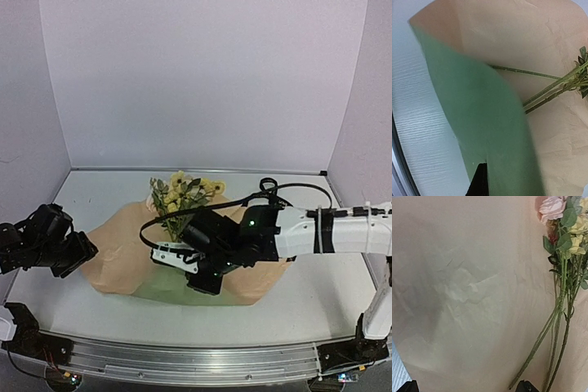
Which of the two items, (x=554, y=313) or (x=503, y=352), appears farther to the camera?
(x=554, y=313)

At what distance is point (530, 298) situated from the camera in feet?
0.946

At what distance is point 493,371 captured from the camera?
23.9 cm

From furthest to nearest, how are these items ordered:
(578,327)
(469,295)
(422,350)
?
(578,327) > (469,295) > (422,350)

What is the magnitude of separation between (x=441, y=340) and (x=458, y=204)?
18.5 centimetres

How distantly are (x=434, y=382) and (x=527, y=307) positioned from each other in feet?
0.589

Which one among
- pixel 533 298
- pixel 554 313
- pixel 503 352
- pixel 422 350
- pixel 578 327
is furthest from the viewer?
pixel 578 327

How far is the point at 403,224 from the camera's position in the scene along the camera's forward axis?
0.182m

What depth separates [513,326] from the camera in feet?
0.869

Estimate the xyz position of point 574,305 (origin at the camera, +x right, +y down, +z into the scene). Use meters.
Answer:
(0.192, 0.024, 0.373)

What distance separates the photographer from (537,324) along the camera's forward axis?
296 mm

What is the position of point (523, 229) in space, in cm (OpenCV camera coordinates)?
(6.1, -11.2, 29.4)

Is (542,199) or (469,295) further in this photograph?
(542,199)

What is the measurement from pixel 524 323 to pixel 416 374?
0.583 feet

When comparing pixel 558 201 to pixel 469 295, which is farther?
pixel 558 201

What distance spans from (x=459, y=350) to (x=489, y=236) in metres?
0.164

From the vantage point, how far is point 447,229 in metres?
0.215

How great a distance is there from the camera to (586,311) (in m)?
0.411

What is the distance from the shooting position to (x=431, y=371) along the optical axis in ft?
0.620

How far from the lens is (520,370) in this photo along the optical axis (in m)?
0.268

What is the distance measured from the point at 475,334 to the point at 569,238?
0.259 meters

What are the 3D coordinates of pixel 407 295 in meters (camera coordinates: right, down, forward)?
(-0.091, 0.001, 0.182)

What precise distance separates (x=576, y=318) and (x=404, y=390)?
1.277ft
